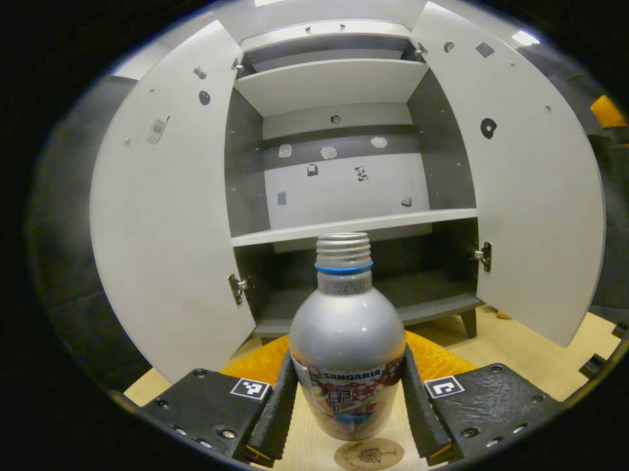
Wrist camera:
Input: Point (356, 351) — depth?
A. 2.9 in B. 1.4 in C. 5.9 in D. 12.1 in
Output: A
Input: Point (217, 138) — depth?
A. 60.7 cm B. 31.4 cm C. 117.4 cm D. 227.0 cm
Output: B
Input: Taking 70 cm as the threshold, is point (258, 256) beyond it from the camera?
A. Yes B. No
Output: B
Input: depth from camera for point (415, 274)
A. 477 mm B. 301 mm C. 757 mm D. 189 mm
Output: A
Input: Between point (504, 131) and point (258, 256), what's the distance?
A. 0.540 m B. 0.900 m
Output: A
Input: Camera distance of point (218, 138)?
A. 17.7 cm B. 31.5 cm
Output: B
